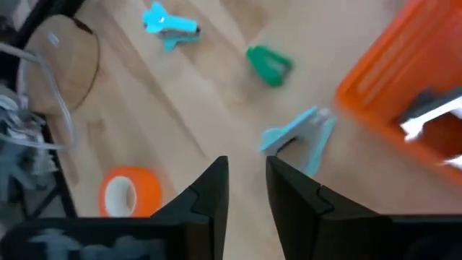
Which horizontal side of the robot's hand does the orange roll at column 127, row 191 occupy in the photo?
left
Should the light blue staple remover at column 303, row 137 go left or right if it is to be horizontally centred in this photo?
left
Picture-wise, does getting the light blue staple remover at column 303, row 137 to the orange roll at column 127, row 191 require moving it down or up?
down
